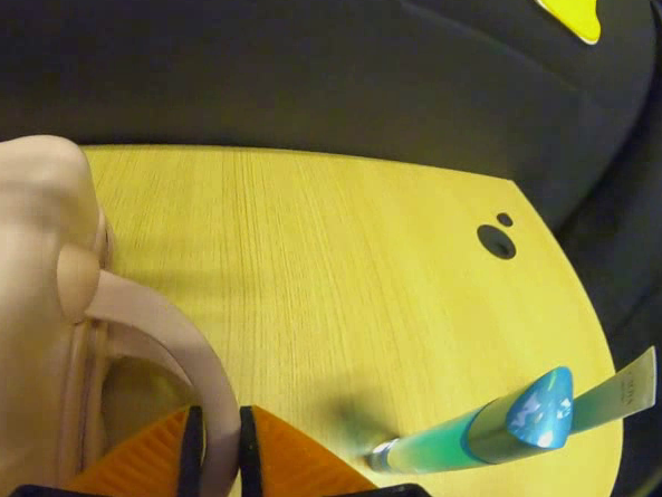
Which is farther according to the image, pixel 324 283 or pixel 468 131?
pixel 468 131

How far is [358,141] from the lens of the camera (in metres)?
0.377

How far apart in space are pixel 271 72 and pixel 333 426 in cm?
30.8

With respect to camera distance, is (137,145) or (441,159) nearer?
(137,145)

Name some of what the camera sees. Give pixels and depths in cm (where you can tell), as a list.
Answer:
- blue cap [543,411]
- pale tube [617,389]
- wooden table [355,286]: 28.5 cm

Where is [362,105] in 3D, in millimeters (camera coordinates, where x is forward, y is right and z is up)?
(328, 38, 155)

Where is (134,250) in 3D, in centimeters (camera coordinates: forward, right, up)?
(24.4, -14.7, -0.2)

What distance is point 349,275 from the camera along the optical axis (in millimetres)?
291

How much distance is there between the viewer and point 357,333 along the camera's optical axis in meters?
0.256

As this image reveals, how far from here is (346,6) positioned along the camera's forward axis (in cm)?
22.3

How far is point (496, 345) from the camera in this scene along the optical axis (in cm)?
28.9

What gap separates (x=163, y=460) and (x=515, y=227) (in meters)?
0.460

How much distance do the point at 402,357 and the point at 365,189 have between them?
20.0cm

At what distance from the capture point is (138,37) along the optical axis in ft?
0.683

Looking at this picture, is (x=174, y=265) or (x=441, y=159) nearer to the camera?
(x=174, y=265)

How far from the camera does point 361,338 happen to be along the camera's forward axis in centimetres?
25.4

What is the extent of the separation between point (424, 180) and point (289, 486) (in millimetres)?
397

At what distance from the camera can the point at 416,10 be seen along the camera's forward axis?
0.761 feet
